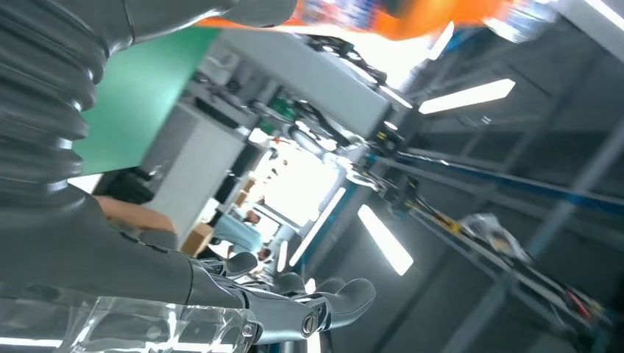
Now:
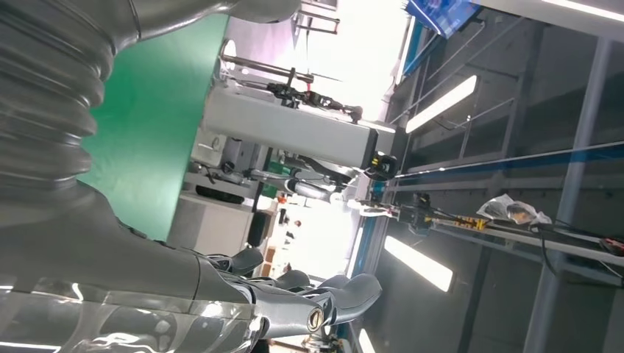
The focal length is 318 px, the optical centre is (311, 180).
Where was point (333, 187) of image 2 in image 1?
[331, 147]
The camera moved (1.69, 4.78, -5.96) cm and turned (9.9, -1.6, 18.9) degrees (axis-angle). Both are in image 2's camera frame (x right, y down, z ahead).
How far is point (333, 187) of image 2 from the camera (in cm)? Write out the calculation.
Same point in image 1: (331, 147)
Lens distortion: small
Without the rotation = (331, 147) rotated by (-9.9, 1.6, -18.9) degrees = (337, 195)
Disparity in y = 195 - 187 = 8 px, too small to triangulate
Estimated depth ≈ 204.0 cm
